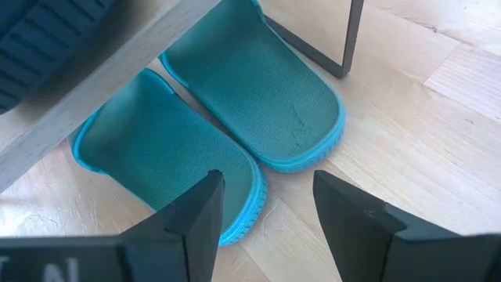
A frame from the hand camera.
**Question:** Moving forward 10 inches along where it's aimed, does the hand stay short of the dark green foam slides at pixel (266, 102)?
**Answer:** No.

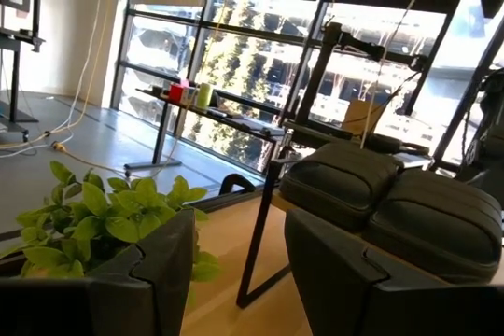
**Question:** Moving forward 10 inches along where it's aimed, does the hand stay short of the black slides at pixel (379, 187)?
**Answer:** No.

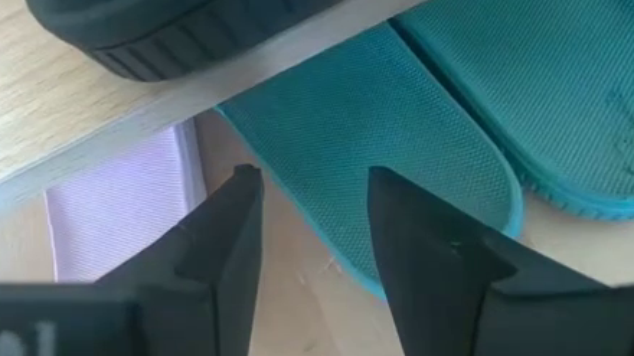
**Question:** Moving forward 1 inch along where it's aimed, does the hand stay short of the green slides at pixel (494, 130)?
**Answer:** Yes.

